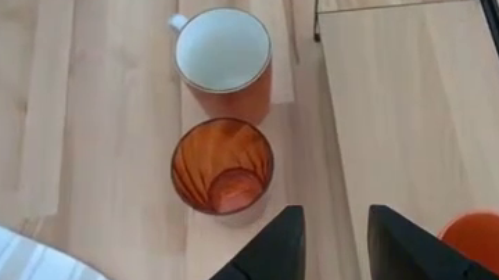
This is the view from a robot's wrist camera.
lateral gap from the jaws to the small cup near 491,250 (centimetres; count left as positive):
-14.8
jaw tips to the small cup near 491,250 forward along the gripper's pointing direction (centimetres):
22.5
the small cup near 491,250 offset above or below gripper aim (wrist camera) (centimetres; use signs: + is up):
-15.6
